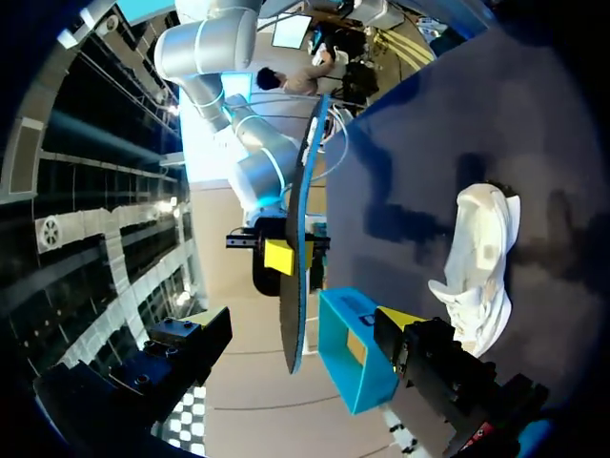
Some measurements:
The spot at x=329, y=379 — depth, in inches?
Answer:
72.7 in
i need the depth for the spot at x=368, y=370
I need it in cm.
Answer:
38.4 cm
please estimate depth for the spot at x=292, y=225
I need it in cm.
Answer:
16.7 cm
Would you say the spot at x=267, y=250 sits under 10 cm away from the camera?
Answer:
no
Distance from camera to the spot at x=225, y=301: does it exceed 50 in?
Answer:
yes
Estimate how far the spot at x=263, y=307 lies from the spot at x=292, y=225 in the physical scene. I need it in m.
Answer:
2.697 m
